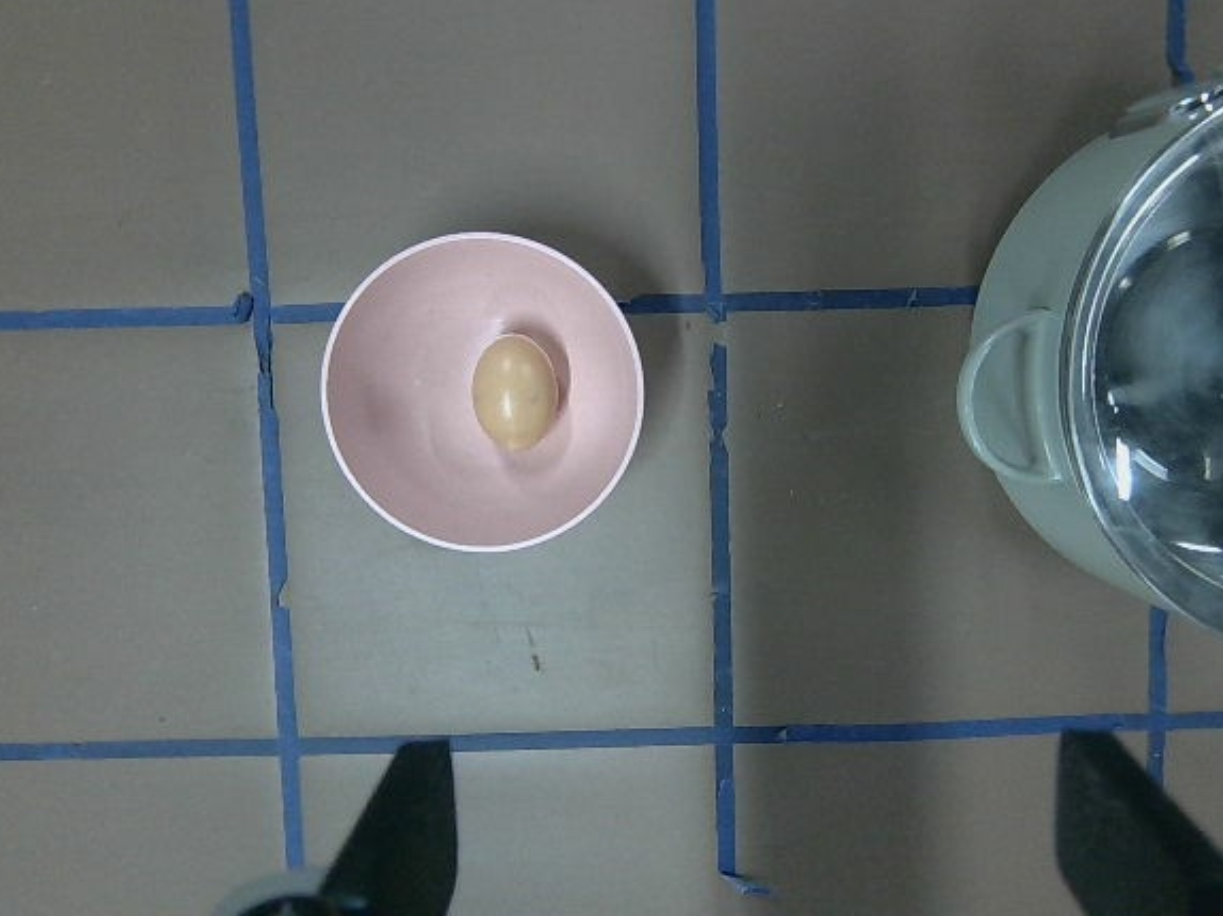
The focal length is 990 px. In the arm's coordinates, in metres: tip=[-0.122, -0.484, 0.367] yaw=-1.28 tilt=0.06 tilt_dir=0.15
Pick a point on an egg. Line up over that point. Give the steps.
Egg: at (512, 373)
Spot straight below the gripper: (696, 479)
Error right in the image ≈ -0.090 m
Error up in the image ≈ 0.060 m
Image right, in the arm's axes = (cos(yaw), sin(yaw)) = (cos(-1.28), sin(-1.28)) = (0.287, -0.958)
Image up, in the arm's axes = (-sin(yaw), cos(yaw)) = (0.958, 0.287)
Move = error right × image right + error up × image up = -0.090 × (0.287, -0.958) + 0.060 × (0.958, 0.287) = (0.032, 0.103) m
Target = tip + move = (-0.122, -0.484) + (0.032, 0.103) = (-0.090, -0.381) m
Length of the move = √(0.032² + 0.103²) = 0.108 m
Lined up already (within 0.02 m)? 0.108 ≥ 0.02, so no
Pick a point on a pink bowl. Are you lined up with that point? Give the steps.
Pink bowl: at (414, 331)
Spot straight below the gripper: (696, 479)
Error right in the image ≈ -0.142 m
Error up in the image ≈ 0.083 m
Image right, in the arm's axes = (cos(yaw), sin(yaw)) = (cos(-1.28), sin(-1.28)) = (0.287, -0.958)
Image up, in the arm's axes = (-sin(yaw), cos(yaw)) = (0.958, 0.287)
Move = error right × image right + error up × image up = -0.142 × (0.287, -0.958) + 0.083 × (0.958, 0.287) = (0.039, 0.160) m
Target = tip + move = (-0.122, -0.484) + (0.039, 0.160) = (-0.083, -0.324) m
Length of the move = √(0.039² + 0.160²) = 0.165 m
Lined up (within 0.02 m)? 0.165 ≥ 0.02, so no
